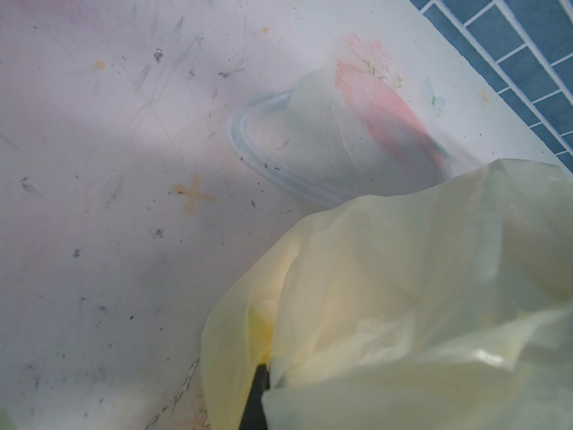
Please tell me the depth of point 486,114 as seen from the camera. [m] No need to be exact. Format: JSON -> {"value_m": 0.40}
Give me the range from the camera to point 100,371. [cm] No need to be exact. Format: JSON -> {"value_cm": 10}
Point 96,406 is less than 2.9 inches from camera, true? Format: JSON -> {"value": false}
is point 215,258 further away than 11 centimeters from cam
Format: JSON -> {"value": true}
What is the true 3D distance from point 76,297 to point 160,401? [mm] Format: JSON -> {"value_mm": 64}
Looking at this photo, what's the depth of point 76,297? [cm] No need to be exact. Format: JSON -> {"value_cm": 11}
